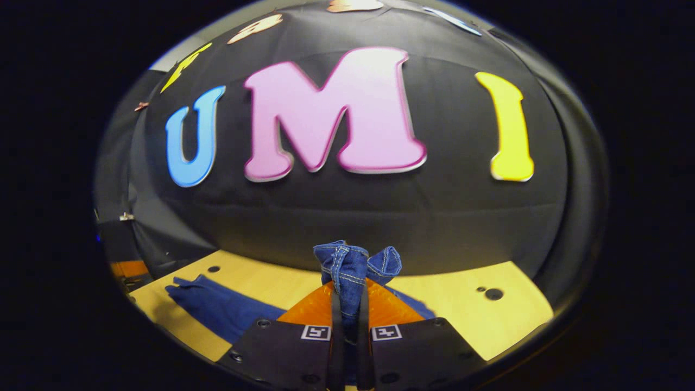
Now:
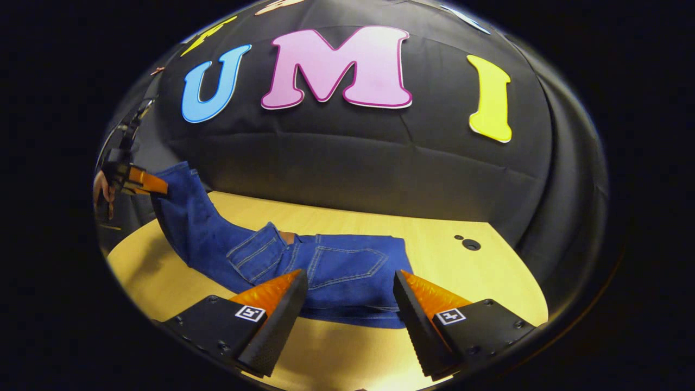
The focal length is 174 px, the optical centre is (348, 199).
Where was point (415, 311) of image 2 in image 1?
on the gripper
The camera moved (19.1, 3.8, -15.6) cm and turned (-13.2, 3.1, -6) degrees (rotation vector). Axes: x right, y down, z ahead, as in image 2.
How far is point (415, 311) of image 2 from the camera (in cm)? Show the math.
Same point in image 1: it moves with the camera, so can't triangulate
Depth by eye ≈ 7.8 cm
